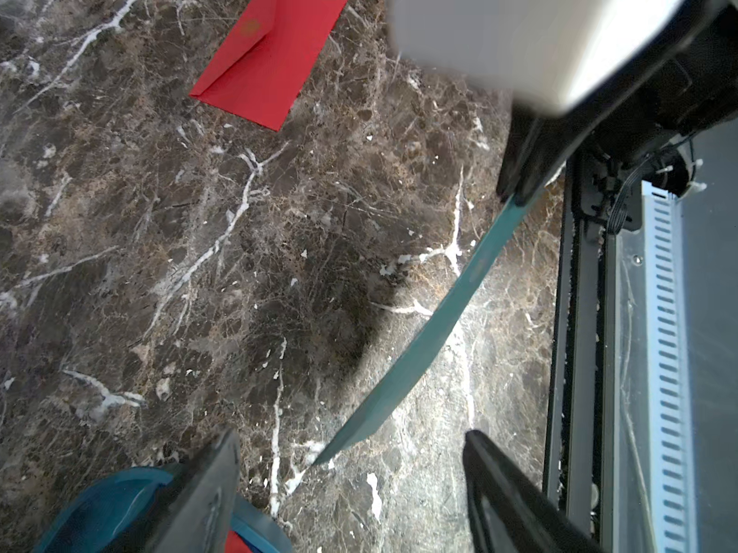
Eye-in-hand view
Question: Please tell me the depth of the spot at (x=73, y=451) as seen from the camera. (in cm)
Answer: 22.8 cm

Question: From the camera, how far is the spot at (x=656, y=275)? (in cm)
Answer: 35.7 cm

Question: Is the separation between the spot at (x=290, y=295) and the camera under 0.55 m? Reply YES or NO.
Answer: YES

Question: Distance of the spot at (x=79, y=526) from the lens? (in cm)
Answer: 18.5 cm

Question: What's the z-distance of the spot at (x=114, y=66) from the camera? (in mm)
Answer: 323 mm

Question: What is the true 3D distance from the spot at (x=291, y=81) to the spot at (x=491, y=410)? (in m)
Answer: 0.390 m

